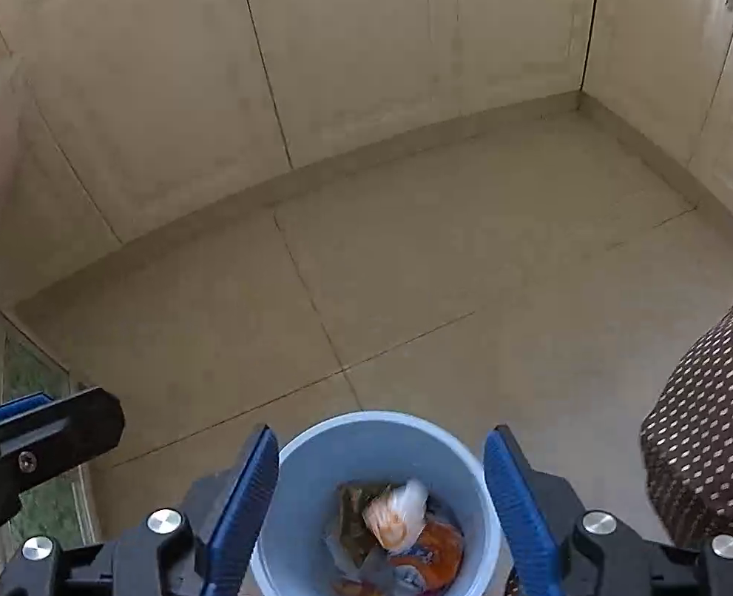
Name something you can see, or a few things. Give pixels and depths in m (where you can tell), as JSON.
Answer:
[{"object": "orange wrapper", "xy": [437, 552], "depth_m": 0.501}, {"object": "cream cabinets", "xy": [351, 24], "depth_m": 0.779}, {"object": "blue bin", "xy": [377, 532]}]

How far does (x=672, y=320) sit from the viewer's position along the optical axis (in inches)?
29.75

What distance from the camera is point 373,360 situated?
30.98 inches

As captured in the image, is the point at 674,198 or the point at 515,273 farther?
the point at 674,198

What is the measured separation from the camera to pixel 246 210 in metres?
1.027

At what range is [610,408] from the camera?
2.221ft

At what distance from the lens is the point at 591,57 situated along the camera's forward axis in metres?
1.029

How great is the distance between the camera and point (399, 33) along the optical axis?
83.2 cm

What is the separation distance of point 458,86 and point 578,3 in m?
0.412

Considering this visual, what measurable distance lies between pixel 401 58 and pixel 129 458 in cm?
95.8

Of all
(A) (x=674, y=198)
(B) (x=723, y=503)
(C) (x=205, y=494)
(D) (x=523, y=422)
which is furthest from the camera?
(A) (x=674, y=198)

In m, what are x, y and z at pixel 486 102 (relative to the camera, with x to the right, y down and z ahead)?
(0.299, -0.498, 1.057)

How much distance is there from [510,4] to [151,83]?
2.564 feet

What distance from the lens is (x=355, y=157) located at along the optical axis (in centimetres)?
104.2

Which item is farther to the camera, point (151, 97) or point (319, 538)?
point (151, 97)

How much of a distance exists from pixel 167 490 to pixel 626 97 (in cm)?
137.4

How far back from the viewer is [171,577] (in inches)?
2.53

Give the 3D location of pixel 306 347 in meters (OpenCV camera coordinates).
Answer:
(-0.108, 0.089, 0.818)
